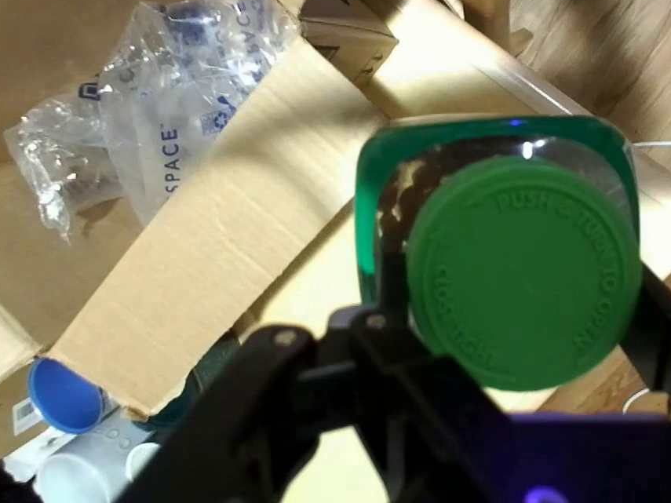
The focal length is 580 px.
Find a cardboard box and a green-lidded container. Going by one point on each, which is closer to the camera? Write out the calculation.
Cardboard box: at (345, 30), depth ≈ 39.1 cm
Green-lidded container: at (499, 250), depth ≈ 13.8 cm
Compare the depths: 13.8 < 39.1
Closer to the camera: green-lidded container
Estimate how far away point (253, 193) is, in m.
0.317
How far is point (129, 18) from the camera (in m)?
0.476
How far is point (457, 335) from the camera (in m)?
0.142
